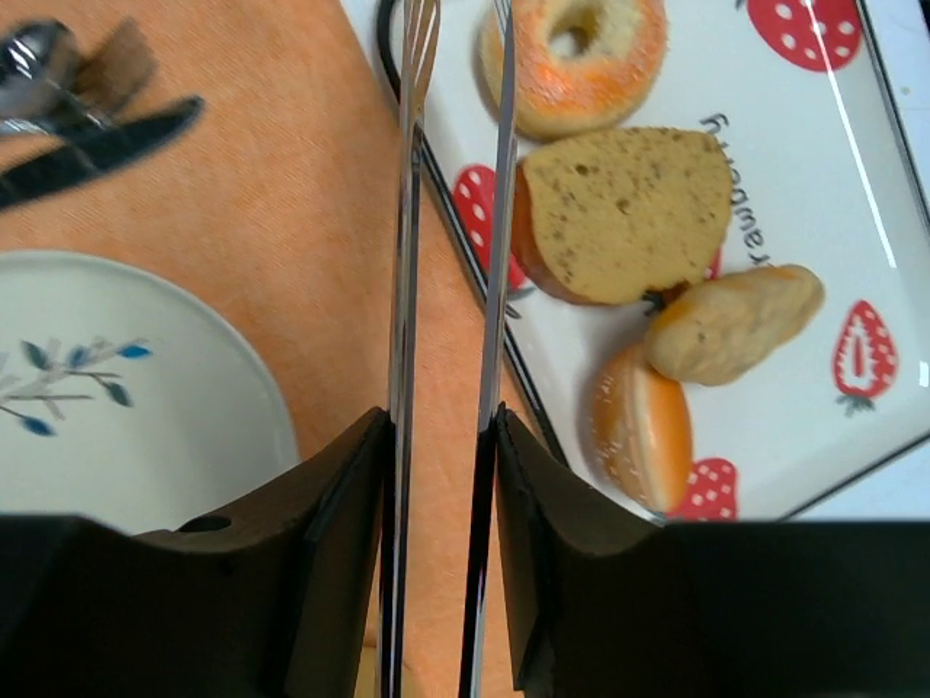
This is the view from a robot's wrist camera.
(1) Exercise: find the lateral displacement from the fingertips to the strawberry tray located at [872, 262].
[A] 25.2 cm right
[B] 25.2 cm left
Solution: A
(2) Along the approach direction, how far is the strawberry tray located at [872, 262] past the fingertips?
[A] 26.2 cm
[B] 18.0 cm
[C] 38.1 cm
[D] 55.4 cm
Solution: B
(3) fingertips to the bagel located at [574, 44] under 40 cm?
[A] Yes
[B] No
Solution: A
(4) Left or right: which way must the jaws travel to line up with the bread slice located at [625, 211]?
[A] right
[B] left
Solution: A
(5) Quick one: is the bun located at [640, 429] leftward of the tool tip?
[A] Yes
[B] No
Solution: B
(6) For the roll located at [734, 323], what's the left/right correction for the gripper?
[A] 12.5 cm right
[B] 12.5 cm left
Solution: A
